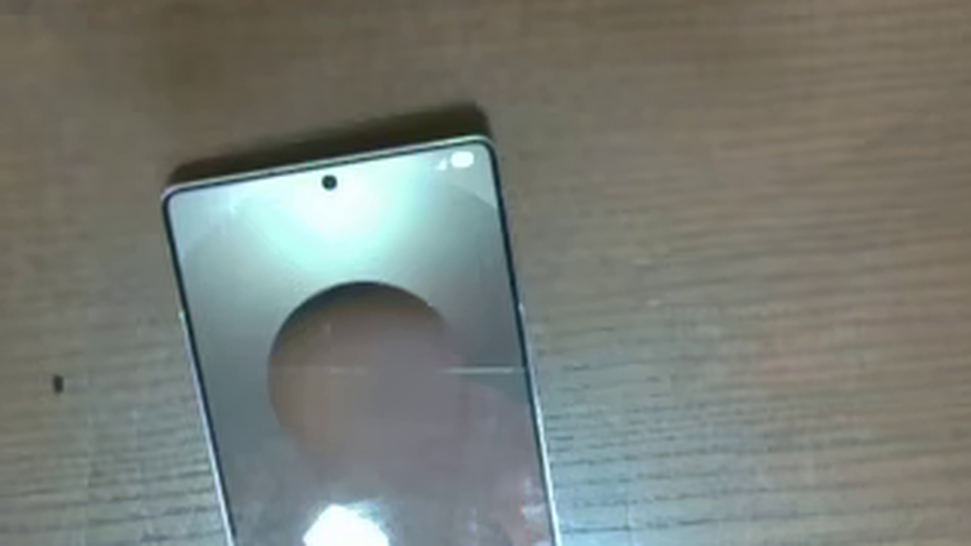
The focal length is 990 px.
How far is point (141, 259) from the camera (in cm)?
23.0
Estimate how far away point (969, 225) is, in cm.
25.0
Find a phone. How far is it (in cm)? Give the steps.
Position in the image: (344, 274)
Endpoints: (224, 509), (541, 455)
Apparent span = √((541 − 224)² + (509 − 455)²) = 322 px
Physical span ≈ 7.5 cm
Distance from the camera = focal length × physical span ÷ apparent span = 990 × 7.5 ÷ 322 = 23.1 cm
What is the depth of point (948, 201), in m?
0.25
